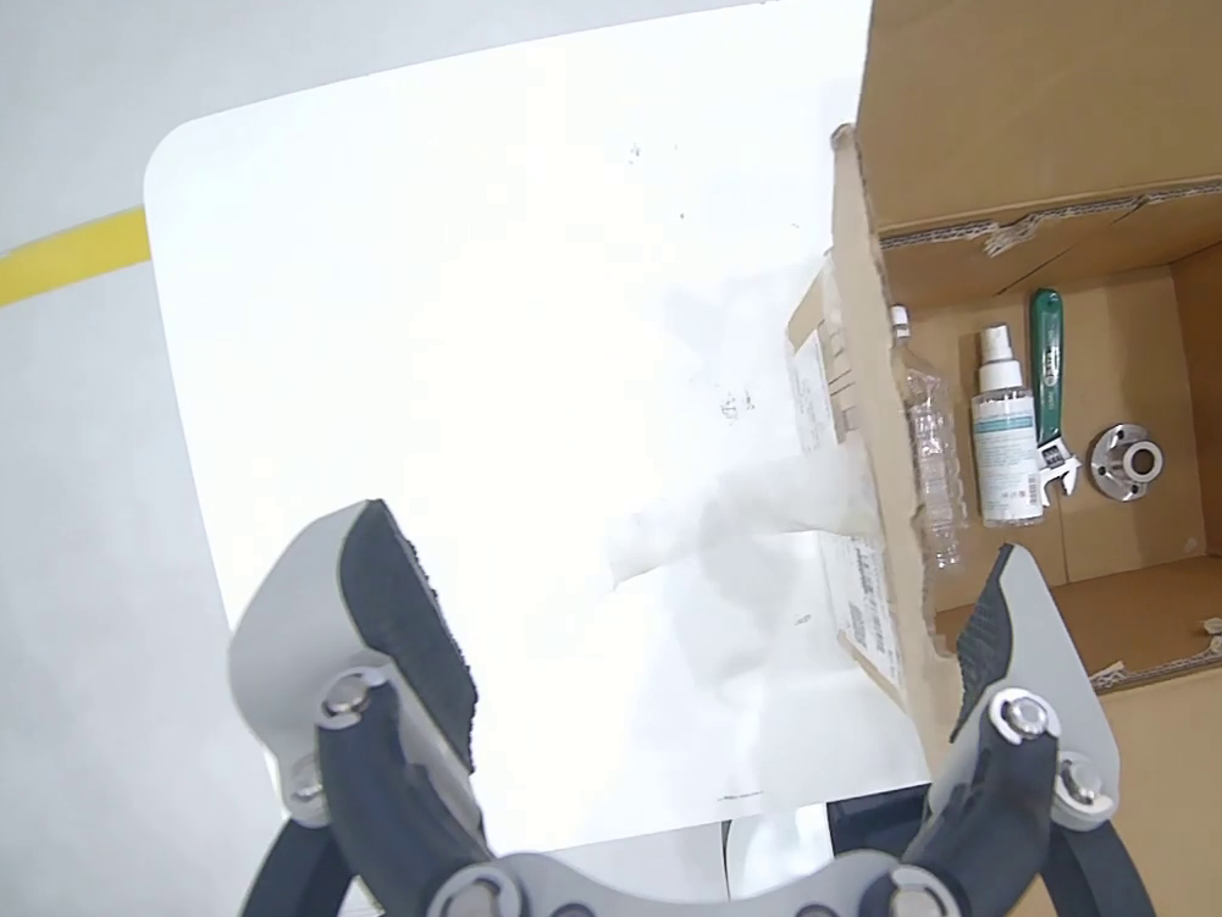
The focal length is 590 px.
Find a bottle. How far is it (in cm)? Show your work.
Position in the image: (1000, 410)
Edges: (994, 326), (1013, 525)
Span in the image = √((1013 - 994)² + (525 - 326)²) = 200 px
Actual span ≈ 13.0 cm
Distance = focal length × actual span / span in the image = 590 × 13.0 / 200 = 38.4 cm
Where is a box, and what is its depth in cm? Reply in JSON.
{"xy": [1153, 106], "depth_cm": 20.6}
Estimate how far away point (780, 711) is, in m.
0.446
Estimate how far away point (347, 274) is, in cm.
41.2
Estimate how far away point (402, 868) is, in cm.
6.9
